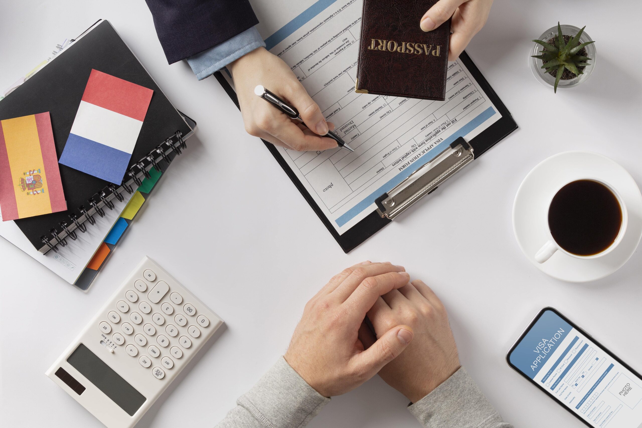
What depth does the camera see the spiral binding wire at pixel <113, 192> at? [centimeters] Roughly is fine.
50
Could you tell me how far apart the light blue shirt cuff at pixel <225, 53> and the clipboard at pixel <416, 178> really are? [centimeters] Roughly is fine.
24
How much distance separates the camera from the black ballpoint pen at pixel <294, 113>? [centimeters] Roughly is fine.
45
Is the white coffee cup at pixel <556, 247> less than 25 cm out from the lens?
Nope
What depth would a depth sensor at the camera report for the light blue shirt cuff at pixel <225, 53>? [centimeters] Roughly is fine.
47
So how far is the white coffee cup at pixel <556, 247> from the spiral binding wire at pixel <113, 192>? [centimeters] Roughly is fine.
46
What is the Euclidean distance between the silver clipboard clip at pixel <425, 179> and the black ballpoint pen at pixel <294, 113>? [centimeters] Roughly is fine.
16
does the silver clipboard clip at pixel <425, 179> sit further than 70 cm away from the lens
Nope
